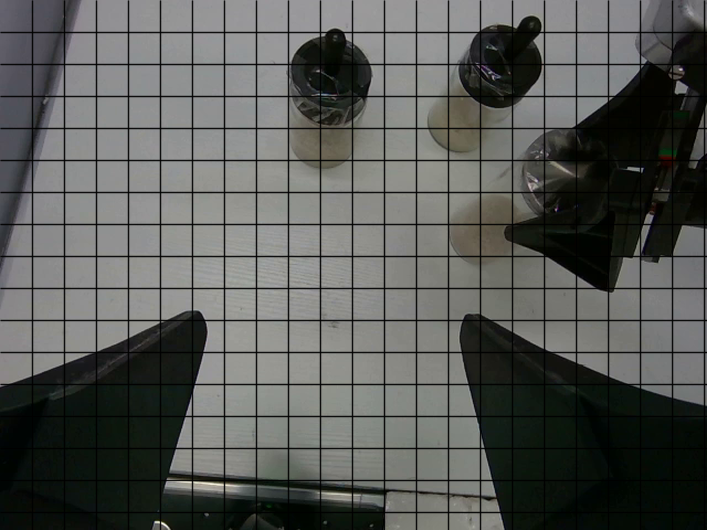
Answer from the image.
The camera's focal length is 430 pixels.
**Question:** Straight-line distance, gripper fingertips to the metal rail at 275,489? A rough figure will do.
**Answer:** 28 cm.

